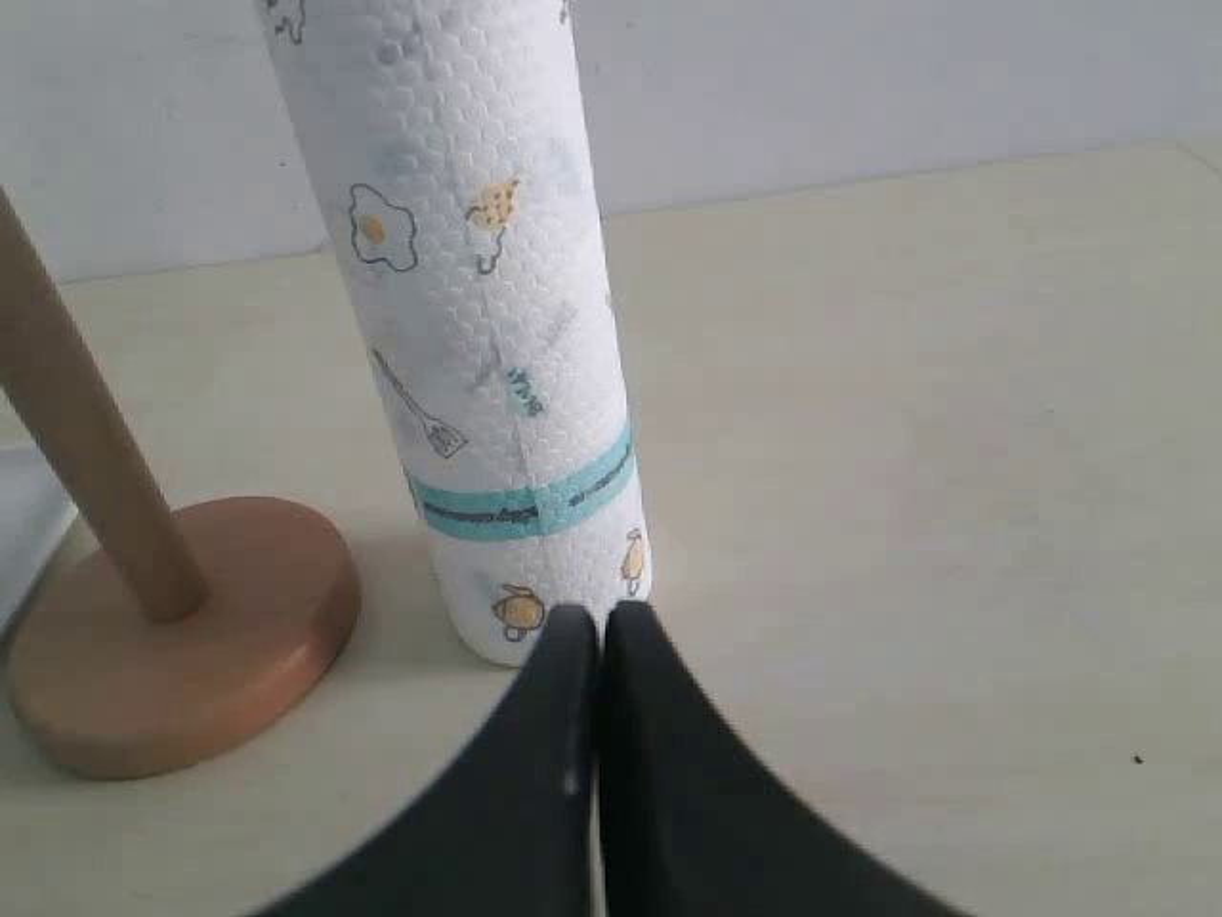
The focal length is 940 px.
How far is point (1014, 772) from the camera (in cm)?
28.7
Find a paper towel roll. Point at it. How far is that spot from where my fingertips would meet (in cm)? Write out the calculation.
Where the fingertips would meet: pixel (603, 668), depth ≈ 12.0 cm
Paper towel roll: pixel (434, 109), depth ≈ 23.5 cm
Ahead = object depth − fingertip depth = 23.5 − 12.0 = 11.5 cm
Right of the fingertips ≈ -4.3 cm
Down from the fingertips ≈ -10.9 cm
Total distance = √(ahead² + right² + down²) = √(11.5² + (-4.3)² + (-10.9)²) = 16.4 cm
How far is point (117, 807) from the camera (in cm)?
32.3
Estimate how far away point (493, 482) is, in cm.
29.9
